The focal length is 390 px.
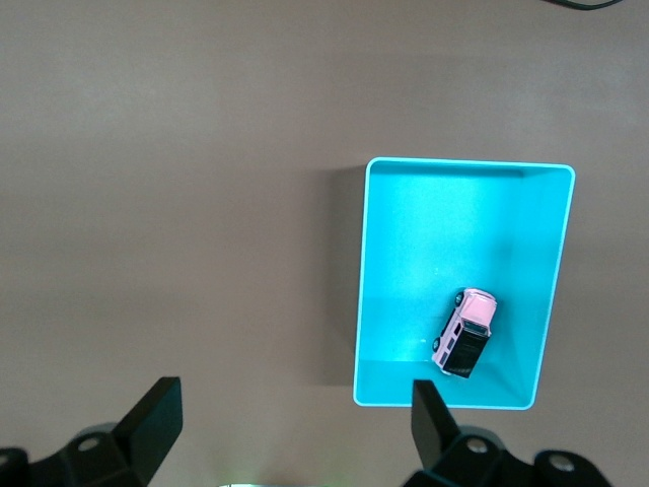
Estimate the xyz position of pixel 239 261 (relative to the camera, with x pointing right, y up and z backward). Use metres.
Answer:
(-0.122, -0.022, -0.550)

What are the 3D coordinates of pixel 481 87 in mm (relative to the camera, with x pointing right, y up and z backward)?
(195, 199, -493)

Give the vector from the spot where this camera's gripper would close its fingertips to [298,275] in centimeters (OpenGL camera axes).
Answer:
(-3.0, 1.7, -39.2)

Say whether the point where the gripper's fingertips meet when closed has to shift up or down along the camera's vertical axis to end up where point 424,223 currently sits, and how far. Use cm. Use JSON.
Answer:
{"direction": "up", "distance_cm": 8.9}

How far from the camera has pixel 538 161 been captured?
516mm

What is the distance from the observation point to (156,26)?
475 millimetres

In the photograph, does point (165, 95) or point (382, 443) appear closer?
point (165, 95)

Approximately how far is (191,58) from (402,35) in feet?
0.86

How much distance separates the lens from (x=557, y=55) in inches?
19.02

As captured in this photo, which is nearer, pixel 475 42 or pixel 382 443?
pixel 475 42

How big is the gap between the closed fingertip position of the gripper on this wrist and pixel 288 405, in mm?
482

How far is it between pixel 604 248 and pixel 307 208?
1.371 feet

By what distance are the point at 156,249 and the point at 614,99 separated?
63.5cm

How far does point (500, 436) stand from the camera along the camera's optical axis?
0.62m

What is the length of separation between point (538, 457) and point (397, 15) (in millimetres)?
502

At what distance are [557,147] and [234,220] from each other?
1.440ft

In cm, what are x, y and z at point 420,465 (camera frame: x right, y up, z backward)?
(15.2, -35.9, -63.6)

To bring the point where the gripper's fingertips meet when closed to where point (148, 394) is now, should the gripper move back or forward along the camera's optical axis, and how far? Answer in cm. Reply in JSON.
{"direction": "back", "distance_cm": 3.0}

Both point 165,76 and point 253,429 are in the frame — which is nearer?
point 165,76

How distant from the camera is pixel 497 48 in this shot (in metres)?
0.48

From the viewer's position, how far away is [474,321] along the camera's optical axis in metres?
0.53

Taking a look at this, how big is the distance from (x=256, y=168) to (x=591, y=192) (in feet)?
1.48

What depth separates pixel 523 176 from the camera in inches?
20.02

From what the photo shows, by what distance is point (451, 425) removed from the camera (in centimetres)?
11.6

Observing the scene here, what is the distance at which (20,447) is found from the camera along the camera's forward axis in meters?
0.63
